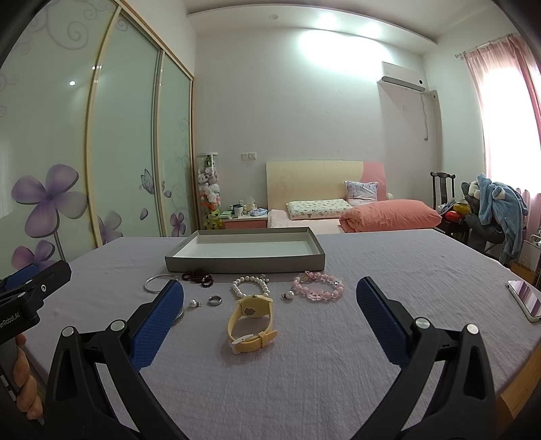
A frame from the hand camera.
depth of point (337, 112) ... 2.26 m
depth to the tray at (189, 262) ... 0.39 m
the lilac-covered worktop at (338, 355) z distance from camera ... 0.19 m
farther target (point (243, 198), point (340, 224)) ... Point (243, 198)
point (447, 194) z-depth ... 2.00 m
